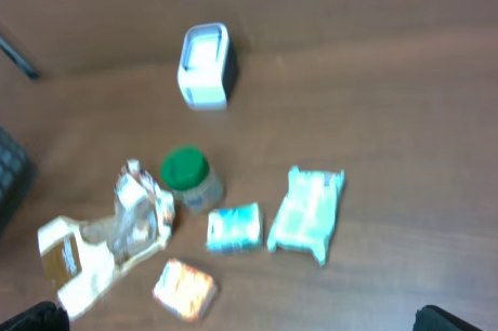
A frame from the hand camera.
In image coordinates, is the end effector's position right of the green-lidded jar? Write 1 for yes and 0 for no.
Answer: 1
Say left or right: where is the small teal packet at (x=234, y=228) relative to the gripper in the picture?
Answer: left
is the small teal packet down or up from the green-lidded jar in the photo? one word answer
Answer: down
